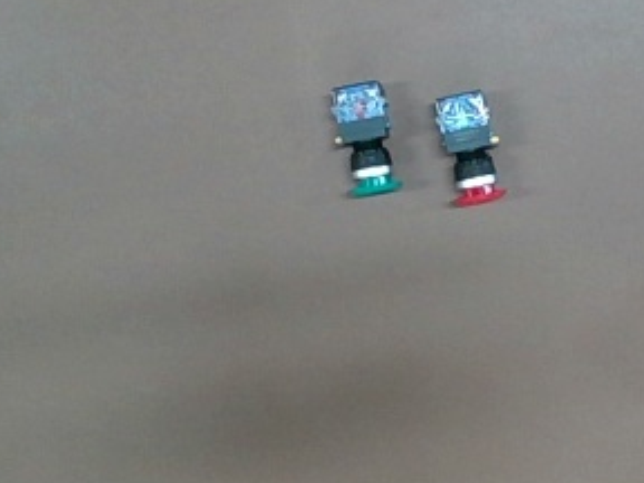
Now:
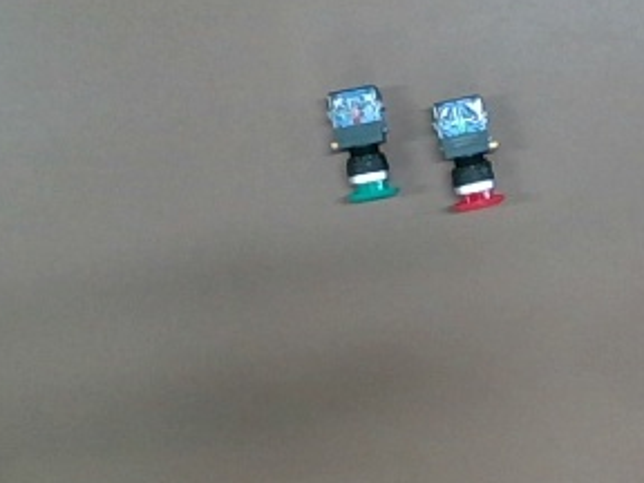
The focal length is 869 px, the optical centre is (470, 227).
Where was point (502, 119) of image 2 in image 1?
[503, 115]
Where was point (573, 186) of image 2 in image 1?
[574, 181]
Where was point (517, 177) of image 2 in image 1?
[518, 172]
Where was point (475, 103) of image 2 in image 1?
[476, 99]
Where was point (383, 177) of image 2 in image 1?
[386, 172]
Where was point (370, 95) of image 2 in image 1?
[373, 90]
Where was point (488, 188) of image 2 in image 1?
[489, 183]
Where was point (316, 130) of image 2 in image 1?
[320, 126]
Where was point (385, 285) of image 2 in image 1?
[388, 279]
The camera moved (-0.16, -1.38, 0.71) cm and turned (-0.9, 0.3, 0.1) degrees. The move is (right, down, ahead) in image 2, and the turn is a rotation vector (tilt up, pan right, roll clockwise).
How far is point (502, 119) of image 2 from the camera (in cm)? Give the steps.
Match in image 1: (503, 115)
Lens distortion: small
Without the rotation = (503, 115) rotated by (0.9, -0.3, -0.1) degrees = (498, 101)
Disparity in y = 101 - 119 = -18 px
Pixels from centre = 101 - 227 = -126 px
Depth = (focal length · move down - pixels from centre · move ahead) / disparity = (869 · (-1.38) - (-126) · 0.71) / (-18) = (-1199.22 - (-89.46)) / (-18) = -1109.76 / (-18) = 61.7 cm
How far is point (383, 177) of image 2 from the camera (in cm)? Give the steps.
Match in image 1: (386, 172)
Lens distortion: small
Without the rotation = (386, 172) rotated by (0.9, -0.3, -0.1) degrees = (381, 158)
Disparity in y = 158 - 177 = -19 px
Pixels from centre = 158 - 227 = -69 px
Depth = (focal length · move down - pixels from centre · move ahead) / disparity = (869 · (-1.38) - (-69) · 0.71) / (-19) = (-1199.22 - (-48.99)) / (-19) = -1150.23 / (-19) = 60.5 cm
